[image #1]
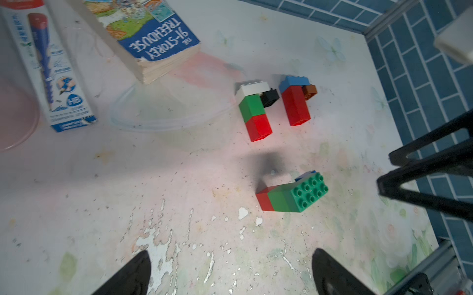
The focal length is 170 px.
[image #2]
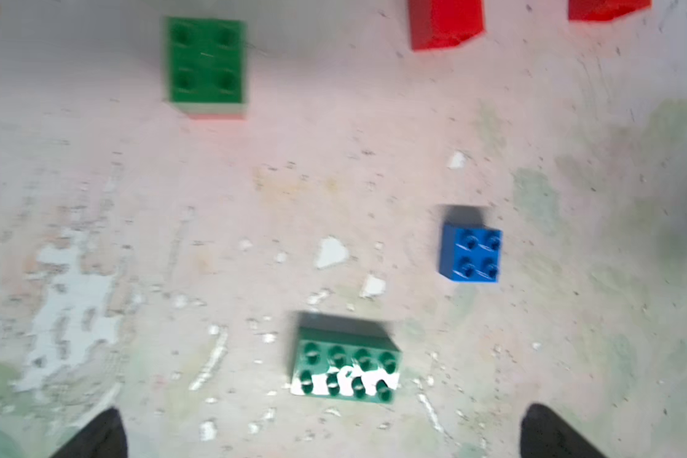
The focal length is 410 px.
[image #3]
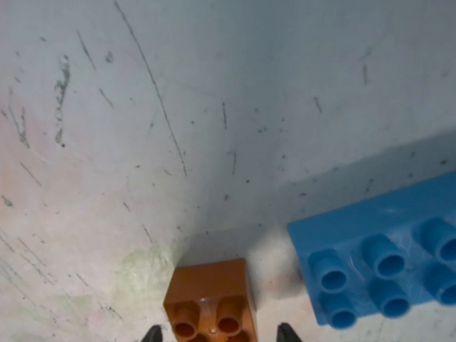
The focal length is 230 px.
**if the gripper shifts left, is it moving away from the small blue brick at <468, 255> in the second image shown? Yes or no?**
Yes

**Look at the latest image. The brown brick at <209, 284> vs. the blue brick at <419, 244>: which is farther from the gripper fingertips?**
The blue brick

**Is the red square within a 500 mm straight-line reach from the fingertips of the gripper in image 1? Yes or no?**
Yes

